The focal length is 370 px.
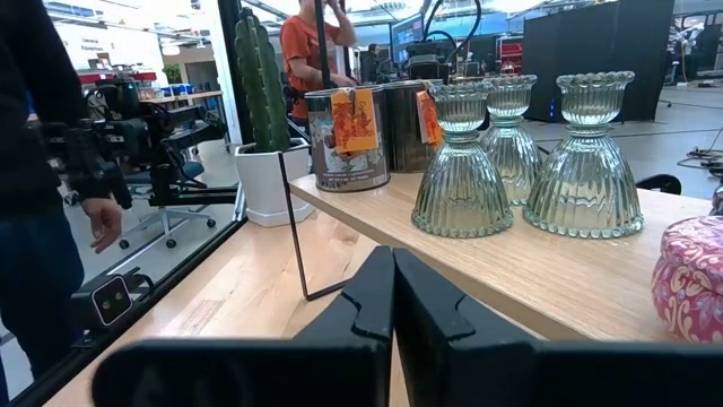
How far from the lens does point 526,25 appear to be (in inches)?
193.61

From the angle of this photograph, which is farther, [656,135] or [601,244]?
[656,135]

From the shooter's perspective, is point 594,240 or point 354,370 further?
point 594,240

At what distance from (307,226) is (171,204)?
1.330ft

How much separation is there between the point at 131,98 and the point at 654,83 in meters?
5.56

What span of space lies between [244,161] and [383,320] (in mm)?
625

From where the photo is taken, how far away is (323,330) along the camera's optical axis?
60 mm

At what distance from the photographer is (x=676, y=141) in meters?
3.78

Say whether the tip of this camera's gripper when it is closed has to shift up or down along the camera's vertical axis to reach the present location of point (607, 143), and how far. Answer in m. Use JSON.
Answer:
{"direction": "up", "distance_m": 0.056}

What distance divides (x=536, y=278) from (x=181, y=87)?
4855 millimetres

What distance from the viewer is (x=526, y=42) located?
16.233 ft

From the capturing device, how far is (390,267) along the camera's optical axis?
3.54 inches

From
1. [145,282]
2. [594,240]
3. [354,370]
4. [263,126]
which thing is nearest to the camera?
[354,370]

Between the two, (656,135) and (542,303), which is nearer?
(542,303)

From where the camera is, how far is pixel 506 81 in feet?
0.86

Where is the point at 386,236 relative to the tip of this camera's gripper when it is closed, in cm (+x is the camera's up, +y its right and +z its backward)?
(-0.4, 0.7, -14.3)

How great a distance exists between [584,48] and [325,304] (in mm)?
5245

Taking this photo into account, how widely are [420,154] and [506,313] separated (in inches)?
9.23

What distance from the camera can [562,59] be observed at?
15.259ft

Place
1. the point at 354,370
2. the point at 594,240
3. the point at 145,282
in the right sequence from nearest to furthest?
the point at 354,370 → the point at 594,240 → the point at 145,282

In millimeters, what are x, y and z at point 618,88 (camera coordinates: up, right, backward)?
(66, 147, -207)

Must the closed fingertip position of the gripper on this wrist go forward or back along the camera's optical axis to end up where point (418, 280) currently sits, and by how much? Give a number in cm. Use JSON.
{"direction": "back", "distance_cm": 2.7}

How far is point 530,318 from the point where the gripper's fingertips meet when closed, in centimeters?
9.0

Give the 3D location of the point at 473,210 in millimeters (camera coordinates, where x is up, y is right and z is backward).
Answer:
(-5, 75, -244)

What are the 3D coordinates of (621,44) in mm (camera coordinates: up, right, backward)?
(1853, 3048, -4237)

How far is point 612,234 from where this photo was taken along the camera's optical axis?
21.7cm

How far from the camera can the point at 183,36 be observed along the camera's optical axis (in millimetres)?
4593
